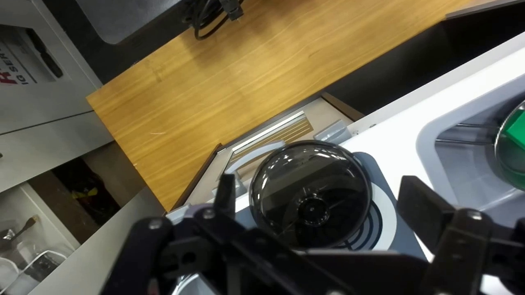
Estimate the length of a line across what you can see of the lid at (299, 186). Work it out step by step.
Actual size ~ 12.1 cm
Edges: (262, 162), (360, 224)
Size in the image = sqrt((360 - 262)**2 + (224 - 162)**2) = 116 px
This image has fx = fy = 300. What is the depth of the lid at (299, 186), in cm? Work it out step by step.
Distance = focal length * actual size / size in the image = 300 * 12.1 / 116 = 31.3 cm
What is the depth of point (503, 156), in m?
0.343
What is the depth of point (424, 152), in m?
0.289
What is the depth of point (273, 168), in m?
0.297
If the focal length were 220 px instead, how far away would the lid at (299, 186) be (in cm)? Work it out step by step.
Distance = focal length * actual size / size in the image = 220 * 12.1 / 116 = 22.9 cm
